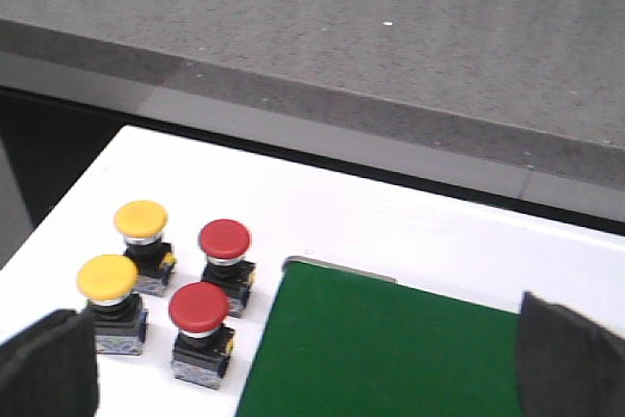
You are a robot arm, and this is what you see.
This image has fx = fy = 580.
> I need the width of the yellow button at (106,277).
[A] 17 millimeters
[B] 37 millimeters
[B] 37 millimeters
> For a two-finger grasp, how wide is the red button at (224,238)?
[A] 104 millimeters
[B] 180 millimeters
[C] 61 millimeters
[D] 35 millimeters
[D] 35 millimeters
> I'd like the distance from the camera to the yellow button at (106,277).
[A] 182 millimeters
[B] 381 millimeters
[B] 381 millimeters
